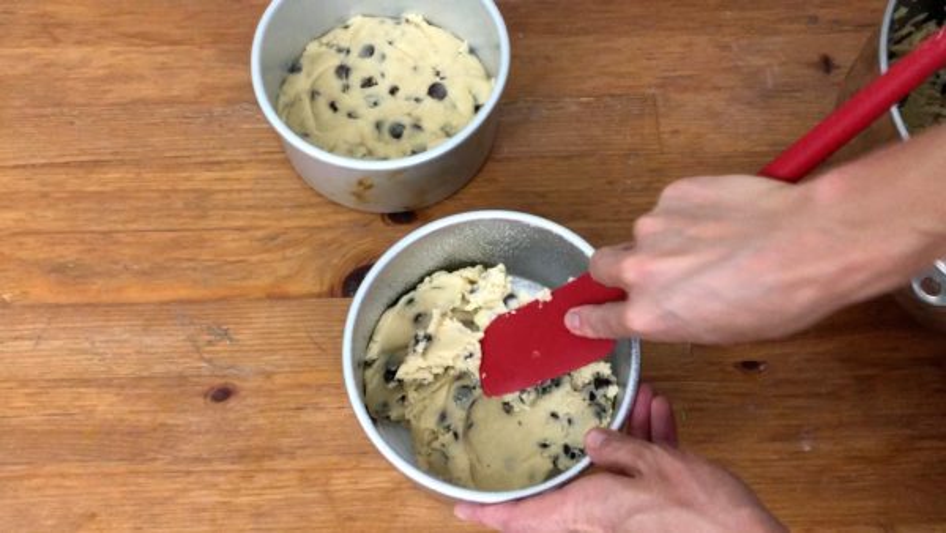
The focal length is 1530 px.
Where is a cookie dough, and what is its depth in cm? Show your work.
Position in the image: (456, 401)
Endpoints: (383, 316), (573, 464)
Size in the image = sqrt((573 - 383)^2 + (464 - 316)^2) = 241 px
True size ≈ 12.6 cm
Distance from the camera = focal length * true size / size in the image = 1530 * 12.6 / 241 = 80.0 cm
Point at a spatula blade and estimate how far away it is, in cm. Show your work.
Position in the image: (541, 339)
Endpoints: (480, 380), (618, 289)
Size in the image = sqrt((618 - 480)^2 + (380 - 289)^2) = 165 px
True size ≈ 8.3 cm
Distance from the camera = focal length * true size / size in the image = 1530 * 8.3 / 165 = 77.0 cm
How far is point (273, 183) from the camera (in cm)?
87.6
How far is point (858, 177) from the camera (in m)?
0.602
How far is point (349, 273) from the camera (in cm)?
85.7
